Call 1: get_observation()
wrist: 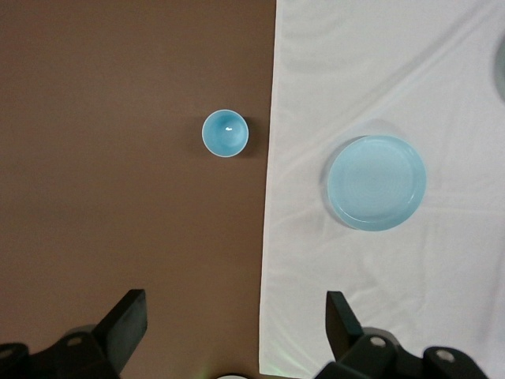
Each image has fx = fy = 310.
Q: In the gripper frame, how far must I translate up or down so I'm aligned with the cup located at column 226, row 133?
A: Shift 138 mm up to line up.
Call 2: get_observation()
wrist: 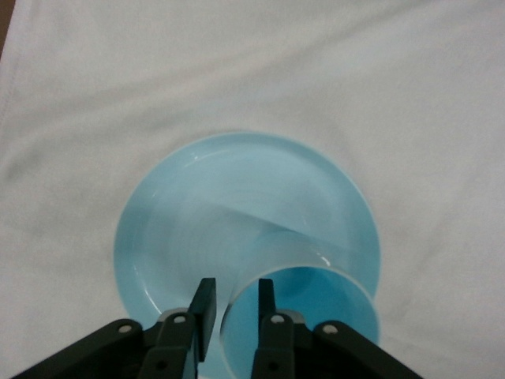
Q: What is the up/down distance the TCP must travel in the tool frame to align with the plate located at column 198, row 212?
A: Estimate: 44 mm up.
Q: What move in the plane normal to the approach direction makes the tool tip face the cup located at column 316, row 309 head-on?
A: Correction is 51 mm right and 18 mm down.
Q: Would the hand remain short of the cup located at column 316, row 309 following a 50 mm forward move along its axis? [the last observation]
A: no
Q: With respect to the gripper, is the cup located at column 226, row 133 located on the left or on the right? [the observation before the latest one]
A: Looks like left.
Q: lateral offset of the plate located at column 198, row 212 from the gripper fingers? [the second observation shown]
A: Estimate: 30 mm left.
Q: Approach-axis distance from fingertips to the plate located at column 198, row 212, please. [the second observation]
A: 55 mm ahead.
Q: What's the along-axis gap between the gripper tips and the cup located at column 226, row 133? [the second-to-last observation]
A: The cup located at column 226, row 133 is 425 mm ahead.
